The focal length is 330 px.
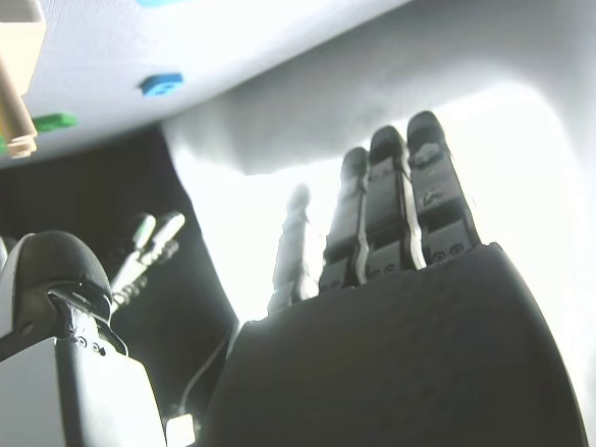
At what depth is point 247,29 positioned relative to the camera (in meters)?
0.234

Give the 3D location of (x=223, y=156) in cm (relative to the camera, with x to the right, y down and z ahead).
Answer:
(-11.5, -10.4, 53.8)

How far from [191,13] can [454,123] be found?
22.7 centimetres

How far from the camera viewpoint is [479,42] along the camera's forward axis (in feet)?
0.851

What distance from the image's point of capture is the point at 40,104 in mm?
284

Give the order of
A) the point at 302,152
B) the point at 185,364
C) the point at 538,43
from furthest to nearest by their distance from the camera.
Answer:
the point at 185,364 → the point at 302,152 → the point at 538,43

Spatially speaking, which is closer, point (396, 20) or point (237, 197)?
point (396, 20)

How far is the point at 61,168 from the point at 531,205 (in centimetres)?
82.7

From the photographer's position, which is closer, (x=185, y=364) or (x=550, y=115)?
(x=550, y=115)

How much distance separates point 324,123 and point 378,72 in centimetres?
8.7

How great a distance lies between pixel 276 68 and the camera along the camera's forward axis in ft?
1.293

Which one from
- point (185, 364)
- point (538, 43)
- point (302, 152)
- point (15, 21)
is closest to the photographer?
point (15, 21)

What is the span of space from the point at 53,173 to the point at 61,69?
0.614m

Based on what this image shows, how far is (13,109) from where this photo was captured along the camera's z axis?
0.131 meters

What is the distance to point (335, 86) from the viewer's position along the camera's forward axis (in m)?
0.357

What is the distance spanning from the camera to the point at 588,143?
0.735ft

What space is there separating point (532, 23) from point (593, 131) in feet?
0.292

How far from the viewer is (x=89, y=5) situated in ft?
0.493

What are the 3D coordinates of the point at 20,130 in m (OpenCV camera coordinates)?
(-0.103, -0.035, 0.133)

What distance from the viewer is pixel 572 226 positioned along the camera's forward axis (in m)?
0.251

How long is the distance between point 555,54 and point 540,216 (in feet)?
0.411

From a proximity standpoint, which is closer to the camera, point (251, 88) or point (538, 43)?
point (538, 43)

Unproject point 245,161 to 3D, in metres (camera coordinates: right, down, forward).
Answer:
(-0.078, -0.092, 0.511)
